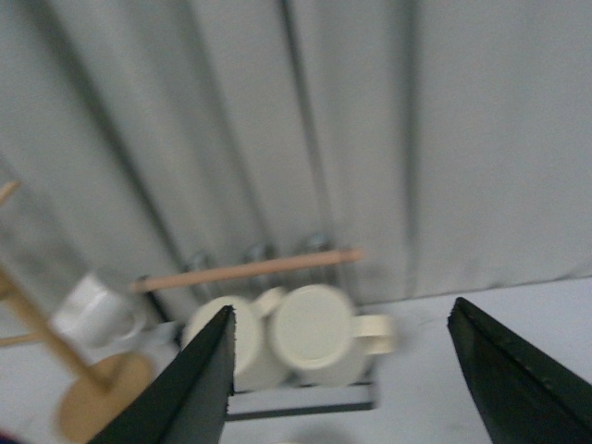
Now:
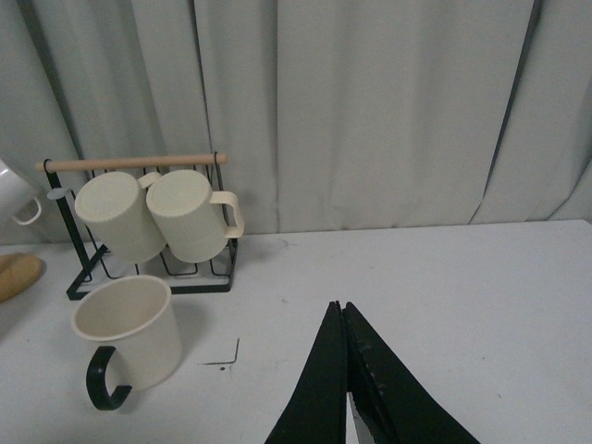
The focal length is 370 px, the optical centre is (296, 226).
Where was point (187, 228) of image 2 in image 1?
[329, 370]
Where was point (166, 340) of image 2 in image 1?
out of view
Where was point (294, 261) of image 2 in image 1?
[446, 349]
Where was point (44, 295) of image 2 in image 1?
hidden
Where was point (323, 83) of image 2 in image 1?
[488, 131]
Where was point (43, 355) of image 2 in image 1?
out of view
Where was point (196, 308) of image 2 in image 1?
[341, 439]
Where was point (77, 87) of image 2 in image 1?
[159, 182]
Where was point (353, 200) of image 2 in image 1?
[514, 257]
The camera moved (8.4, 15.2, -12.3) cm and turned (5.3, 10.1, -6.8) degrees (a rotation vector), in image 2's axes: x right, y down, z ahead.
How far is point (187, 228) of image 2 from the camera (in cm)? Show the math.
Same point in image 1: (329, 370)
Lens distortion: small
Corrected for the turn = (329, 370) rotated by (-5.3, -10.1, 6.8) degrees = (243, 411)
Disparity in y = 411 - 228 = 183 px
Pixels from centre = 411 - 226 = 185 px
Depth = (focal length * move down - pixels from centre * move ahead) / disparity = (370 * 15.2 - 185 * (-12.3)) / 183 = (5624 - (-2275.5)) / 183 = 7899.5 / 183 = 43.2 cm
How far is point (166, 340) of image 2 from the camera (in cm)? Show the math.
Same point in image 1: out of view, so can't triangulate
Depth by eye: about 37.3 cm
